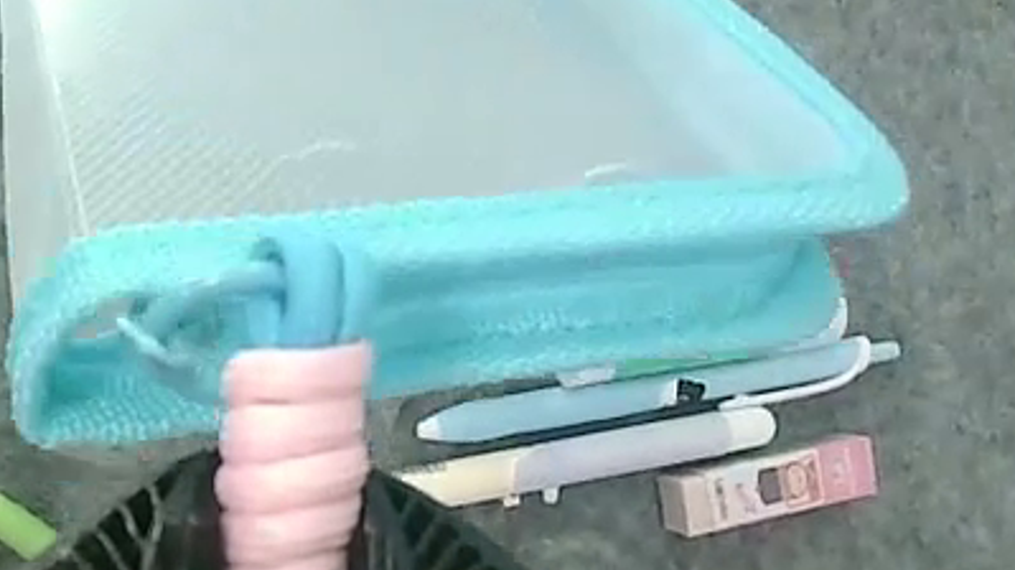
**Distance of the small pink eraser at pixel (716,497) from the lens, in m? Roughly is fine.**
Roughly 0.32m.

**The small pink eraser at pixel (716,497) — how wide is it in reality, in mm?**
It measures about 17mm.

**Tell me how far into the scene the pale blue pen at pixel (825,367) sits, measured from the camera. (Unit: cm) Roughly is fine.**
Around 33cm.

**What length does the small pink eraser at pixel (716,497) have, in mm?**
Somewhere around 63mm.

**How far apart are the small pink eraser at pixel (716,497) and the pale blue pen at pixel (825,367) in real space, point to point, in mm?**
They're about 52mm apart.

